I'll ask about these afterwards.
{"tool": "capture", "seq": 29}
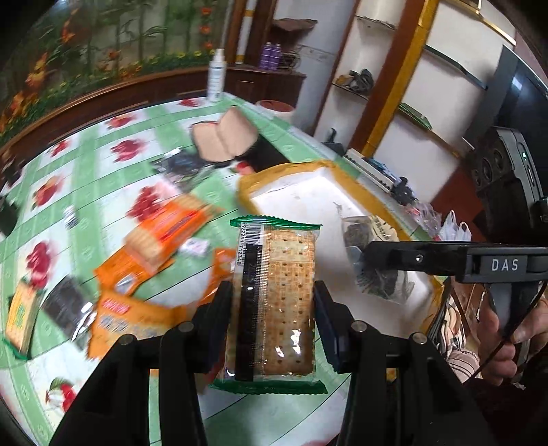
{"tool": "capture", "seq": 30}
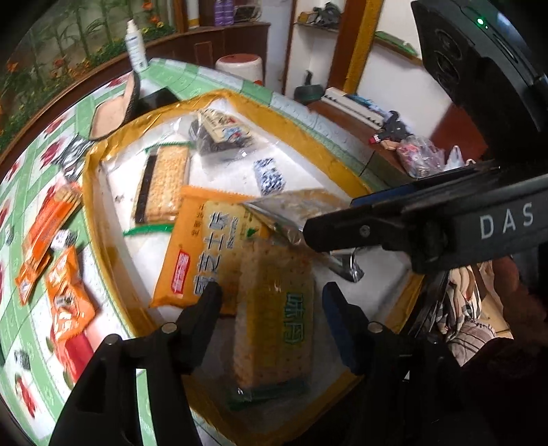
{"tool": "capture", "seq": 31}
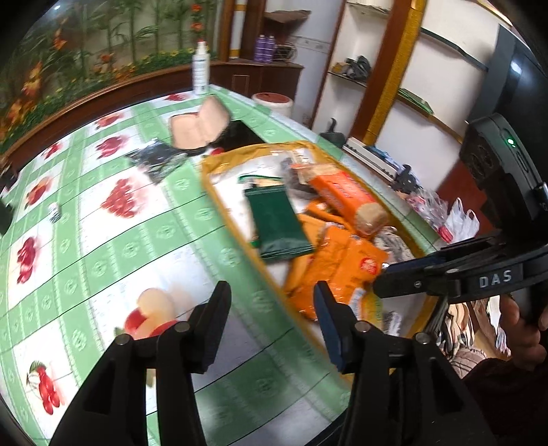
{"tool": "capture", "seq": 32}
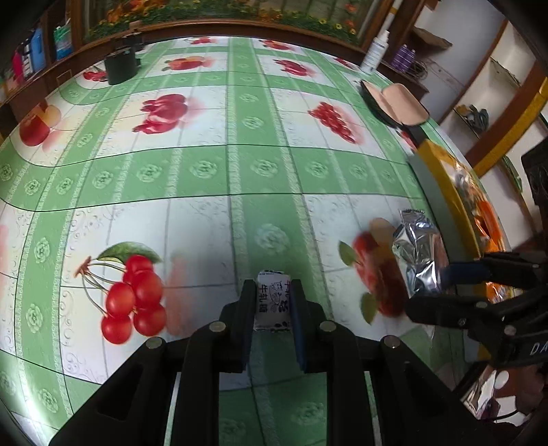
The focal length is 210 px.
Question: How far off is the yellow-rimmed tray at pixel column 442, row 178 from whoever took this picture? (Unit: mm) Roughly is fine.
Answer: 189

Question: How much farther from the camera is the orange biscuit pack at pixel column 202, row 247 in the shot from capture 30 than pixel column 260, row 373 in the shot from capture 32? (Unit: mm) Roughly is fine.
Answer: 27

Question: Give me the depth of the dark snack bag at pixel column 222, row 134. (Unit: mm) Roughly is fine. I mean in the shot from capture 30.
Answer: 173

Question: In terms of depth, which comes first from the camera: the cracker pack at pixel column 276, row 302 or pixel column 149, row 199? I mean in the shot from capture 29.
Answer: cracker pack at pixel column 276, row 302

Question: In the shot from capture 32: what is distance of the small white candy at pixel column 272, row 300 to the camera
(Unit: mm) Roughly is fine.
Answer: 113

